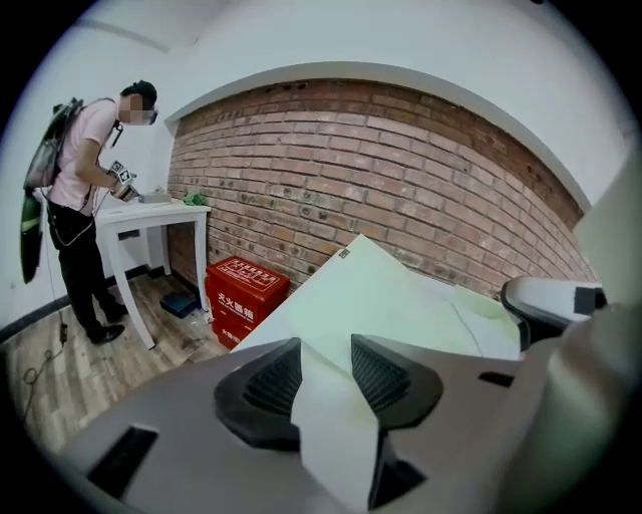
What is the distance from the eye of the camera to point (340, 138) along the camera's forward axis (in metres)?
0.489

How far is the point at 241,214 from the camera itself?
69.3 centimetres

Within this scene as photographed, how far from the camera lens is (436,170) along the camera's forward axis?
42.3cm

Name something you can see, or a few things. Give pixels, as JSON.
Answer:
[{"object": "person", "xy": [85, 192]}, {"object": "folder", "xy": [371, 292]}]

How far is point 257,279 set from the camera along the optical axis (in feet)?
1.998

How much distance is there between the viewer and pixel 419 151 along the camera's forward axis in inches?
16.67

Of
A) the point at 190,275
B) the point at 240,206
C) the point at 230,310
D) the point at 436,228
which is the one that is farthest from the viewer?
the point at 190,275

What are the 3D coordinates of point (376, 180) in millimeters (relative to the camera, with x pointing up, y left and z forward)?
(284, -190, 496)

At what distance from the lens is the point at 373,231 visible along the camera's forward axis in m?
0.544

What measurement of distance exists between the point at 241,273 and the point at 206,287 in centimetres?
22.5

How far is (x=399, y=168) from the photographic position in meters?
0.462

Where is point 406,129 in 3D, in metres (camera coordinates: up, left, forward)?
(0.477, -0.303, 0.413)

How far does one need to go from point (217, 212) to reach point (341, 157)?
723 millimetres

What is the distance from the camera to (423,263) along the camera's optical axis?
0.515 m

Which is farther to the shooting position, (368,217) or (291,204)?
(291,204)

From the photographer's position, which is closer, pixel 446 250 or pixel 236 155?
pixel 446 250

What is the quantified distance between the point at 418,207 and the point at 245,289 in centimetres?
71.0

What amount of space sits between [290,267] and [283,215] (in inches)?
9.29
